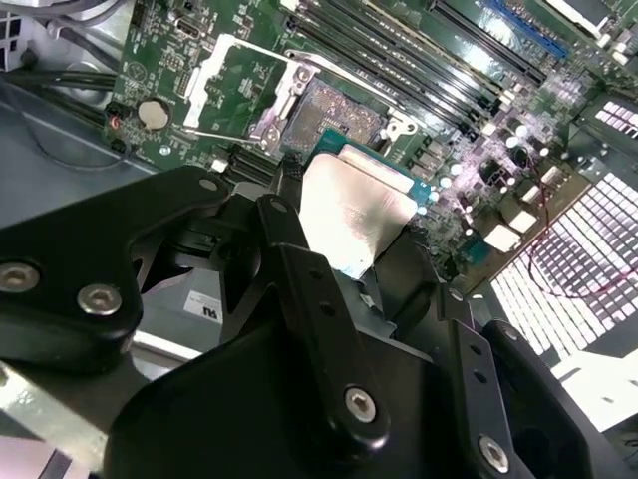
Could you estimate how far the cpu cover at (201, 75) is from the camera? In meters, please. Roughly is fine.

about 0.21m

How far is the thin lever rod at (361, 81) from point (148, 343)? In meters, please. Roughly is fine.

about 0.20m

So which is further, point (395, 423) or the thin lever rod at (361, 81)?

the thin lever rod at (361, 81)

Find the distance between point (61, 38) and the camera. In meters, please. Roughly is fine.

about 0.26m

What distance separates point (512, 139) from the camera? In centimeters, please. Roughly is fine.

about 27cm

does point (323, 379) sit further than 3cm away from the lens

yes

